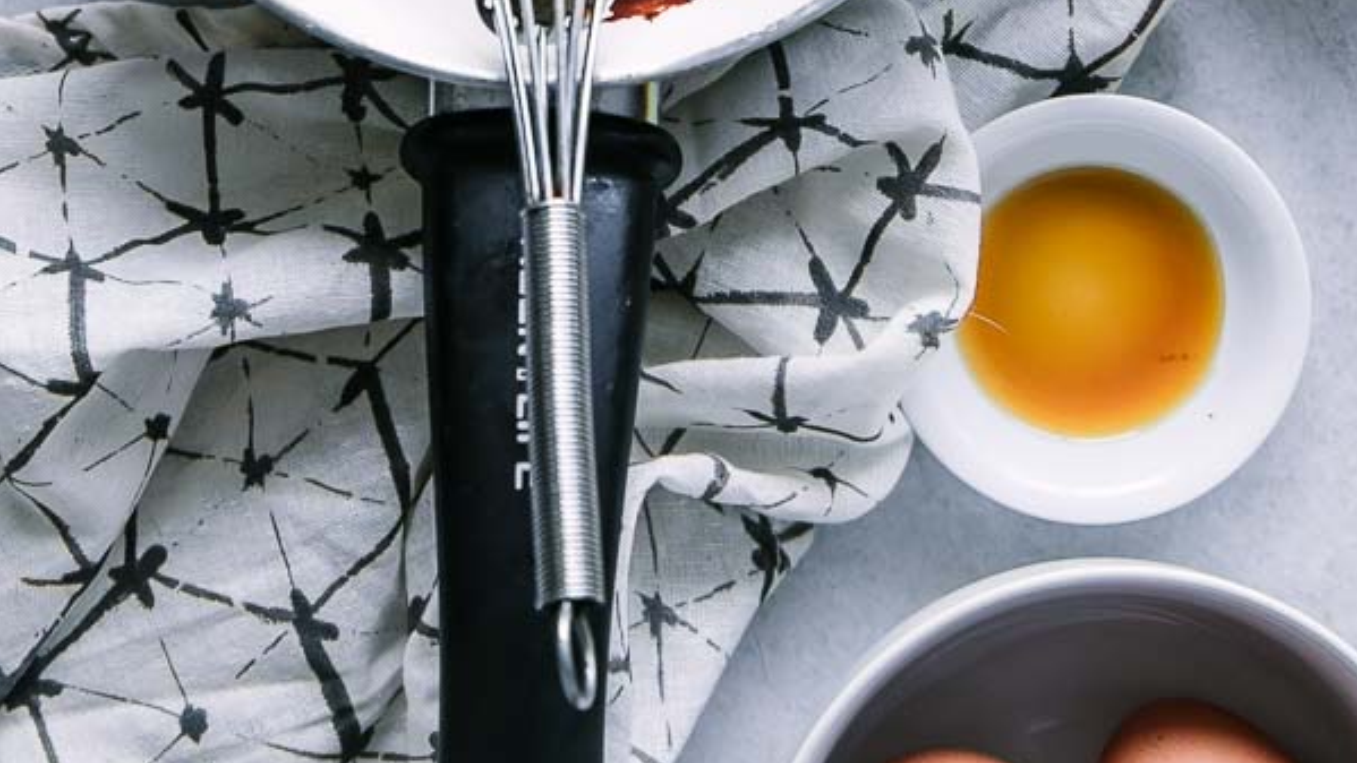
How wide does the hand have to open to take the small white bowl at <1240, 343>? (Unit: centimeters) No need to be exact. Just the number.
7
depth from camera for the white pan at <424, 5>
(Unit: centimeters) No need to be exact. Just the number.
57
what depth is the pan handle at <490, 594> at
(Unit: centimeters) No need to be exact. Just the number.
55
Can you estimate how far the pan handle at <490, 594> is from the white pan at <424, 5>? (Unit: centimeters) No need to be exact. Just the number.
9
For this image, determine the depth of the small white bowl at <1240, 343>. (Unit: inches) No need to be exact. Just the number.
24
